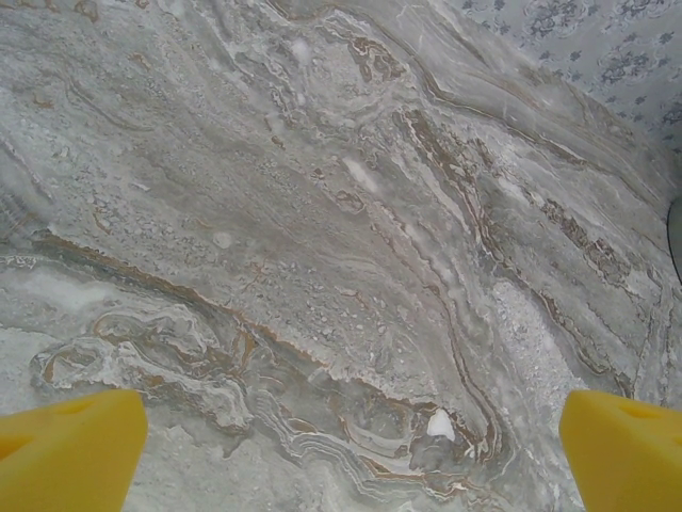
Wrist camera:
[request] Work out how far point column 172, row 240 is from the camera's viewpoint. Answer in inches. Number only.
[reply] 9.1
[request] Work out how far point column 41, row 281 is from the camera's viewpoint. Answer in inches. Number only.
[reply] 7.8
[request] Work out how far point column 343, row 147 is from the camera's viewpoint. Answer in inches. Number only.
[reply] 12.1
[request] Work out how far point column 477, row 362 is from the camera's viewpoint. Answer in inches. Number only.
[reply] 11.6
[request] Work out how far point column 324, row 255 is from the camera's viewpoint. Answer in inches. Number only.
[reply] 10.7
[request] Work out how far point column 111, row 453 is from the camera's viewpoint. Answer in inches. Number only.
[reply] 3.2
